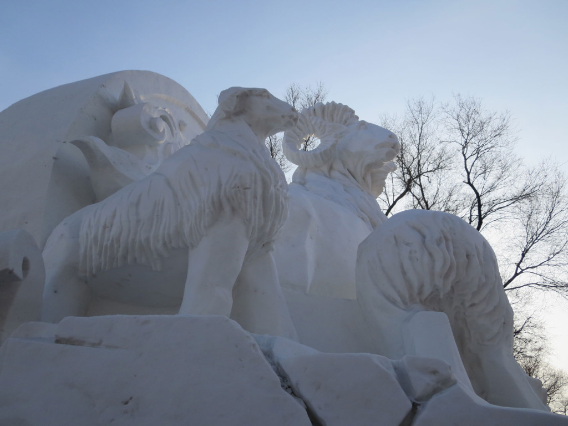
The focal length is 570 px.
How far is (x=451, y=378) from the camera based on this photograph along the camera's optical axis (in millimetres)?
1251

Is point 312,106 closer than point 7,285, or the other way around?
point 7,285

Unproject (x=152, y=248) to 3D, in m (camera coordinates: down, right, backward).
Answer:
(0.12, -0.43, -1.84)

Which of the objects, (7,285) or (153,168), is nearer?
(7,285)

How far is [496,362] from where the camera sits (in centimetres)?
215

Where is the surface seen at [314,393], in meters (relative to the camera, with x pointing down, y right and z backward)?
(0.39, 0.06, -1.21)

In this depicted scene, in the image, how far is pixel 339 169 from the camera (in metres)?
3.79

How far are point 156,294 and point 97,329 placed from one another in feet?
2.34

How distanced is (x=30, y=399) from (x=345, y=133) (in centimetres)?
306

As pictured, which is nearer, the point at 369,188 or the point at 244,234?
the point at 244,234

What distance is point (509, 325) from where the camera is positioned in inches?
86.5

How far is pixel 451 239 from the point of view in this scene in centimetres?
213

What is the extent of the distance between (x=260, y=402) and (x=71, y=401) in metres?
0.40

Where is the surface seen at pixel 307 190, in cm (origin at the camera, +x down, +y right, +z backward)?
(-14, 15, -354)

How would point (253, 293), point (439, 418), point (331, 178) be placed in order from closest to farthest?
point (439, 418) → point (253, 293) → point (331, 178)

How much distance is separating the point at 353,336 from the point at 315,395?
1.02 meters

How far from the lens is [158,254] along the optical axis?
6.07ft

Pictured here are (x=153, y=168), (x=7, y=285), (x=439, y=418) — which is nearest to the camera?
(x=439, y=418)

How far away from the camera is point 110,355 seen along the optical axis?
1.24 meters

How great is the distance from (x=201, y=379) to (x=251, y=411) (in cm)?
13

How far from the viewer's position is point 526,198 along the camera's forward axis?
9.52 m

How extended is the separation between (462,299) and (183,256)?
1.07 meters

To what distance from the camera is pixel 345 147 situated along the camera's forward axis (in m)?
3.82
